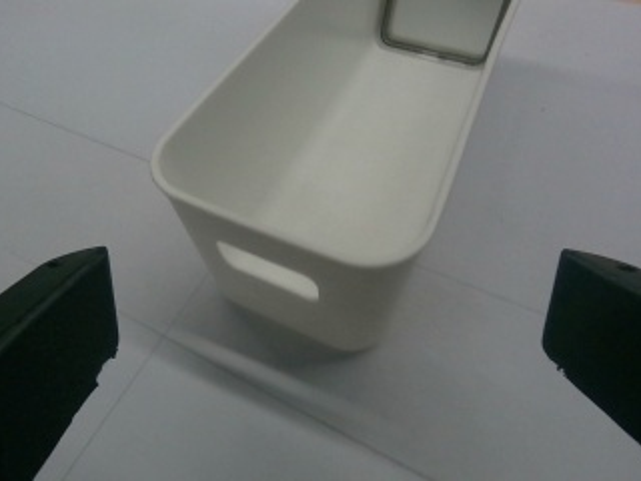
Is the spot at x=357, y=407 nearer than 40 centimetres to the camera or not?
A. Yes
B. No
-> A. Yes
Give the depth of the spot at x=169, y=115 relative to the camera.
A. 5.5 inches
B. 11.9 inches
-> B. 11.9 inches
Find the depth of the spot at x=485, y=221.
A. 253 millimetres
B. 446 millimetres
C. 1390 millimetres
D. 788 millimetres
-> A. 253 millimetres
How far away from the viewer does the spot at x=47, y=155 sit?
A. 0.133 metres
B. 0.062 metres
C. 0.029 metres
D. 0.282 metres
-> D. 0.282 metres
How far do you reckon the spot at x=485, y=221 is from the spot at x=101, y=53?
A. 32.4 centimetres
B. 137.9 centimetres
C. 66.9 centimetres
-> A. 32.4 centimetres
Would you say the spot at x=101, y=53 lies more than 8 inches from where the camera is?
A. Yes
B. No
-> A. Yes
